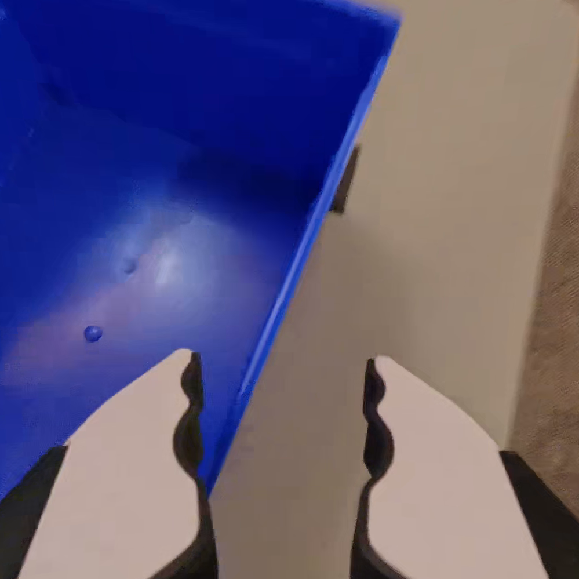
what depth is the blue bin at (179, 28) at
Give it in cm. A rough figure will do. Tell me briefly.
Seen from the camera, the blue bin at (179, 28) lies at a depth of 25cm.
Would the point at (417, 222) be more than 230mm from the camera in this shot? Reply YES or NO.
YES
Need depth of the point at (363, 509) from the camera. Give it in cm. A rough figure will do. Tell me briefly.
The point at (363, 509) is at a depth of 7cm.
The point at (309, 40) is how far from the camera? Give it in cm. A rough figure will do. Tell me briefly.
The z-distance from the camera to the point at (309, 40) is 23cm.
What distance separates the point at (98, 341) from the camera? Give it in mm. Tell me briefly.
The estimated depth of the point at (98, 341) from the camera is 259mm.
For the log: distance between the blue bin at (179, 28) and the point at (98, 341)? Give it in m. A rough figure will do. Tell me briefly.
The point at (98, 341) lies at a distance from the blue bin at (179, 28) of about 0.16m.
